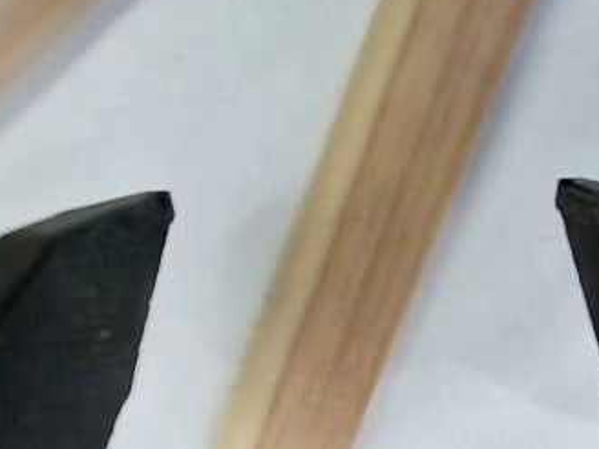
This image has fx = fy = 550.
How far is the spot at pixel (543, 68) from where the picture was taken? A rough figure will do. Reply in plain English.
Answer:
Close to 11 centimetres.
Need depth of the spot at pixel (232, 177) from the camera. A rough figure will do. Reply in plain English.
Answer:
Approximately 13 centimetres.
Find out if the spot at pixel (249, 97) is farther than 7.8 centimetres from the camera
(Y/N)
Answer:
Y
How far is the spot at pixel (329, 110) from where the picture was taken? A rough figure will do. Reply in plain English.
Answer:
12 centimetres from the camera.
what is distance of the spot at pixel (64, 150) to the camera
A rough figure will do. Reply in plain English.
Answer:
The depth is 14 centimetres.
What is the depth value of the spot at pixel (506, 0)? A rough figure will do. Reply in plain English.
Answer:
Its depth is about 11 centimetres.
